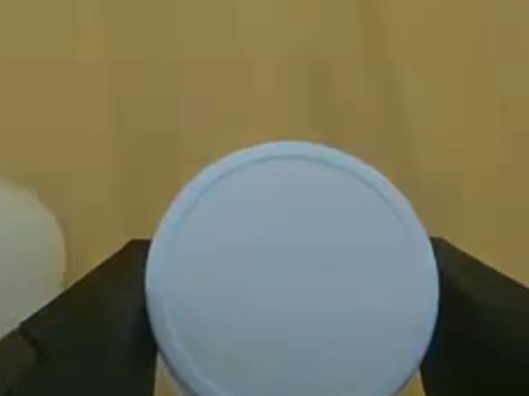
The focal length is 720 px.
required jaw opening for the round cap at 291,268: 4 cm
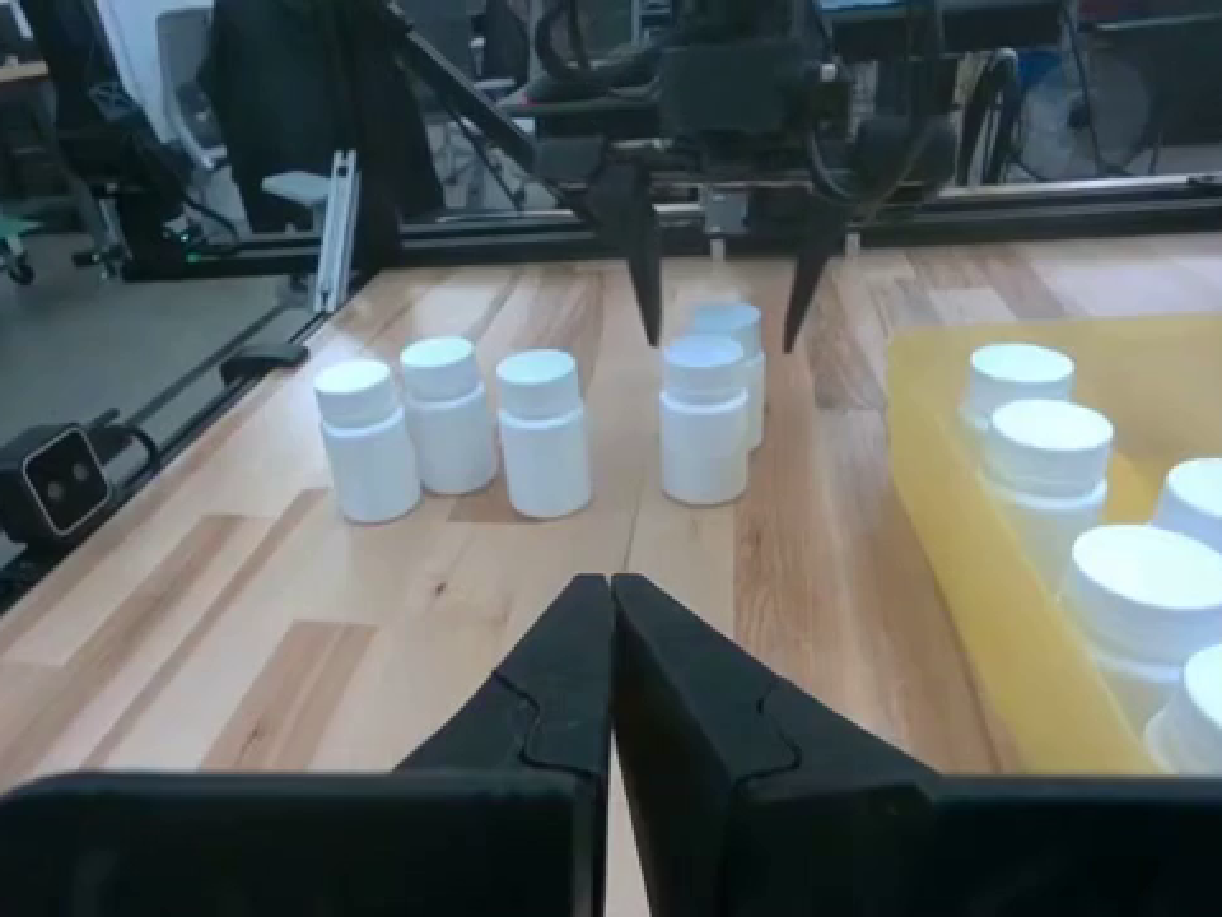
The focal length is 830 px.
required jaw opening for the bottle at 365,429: 4 cm
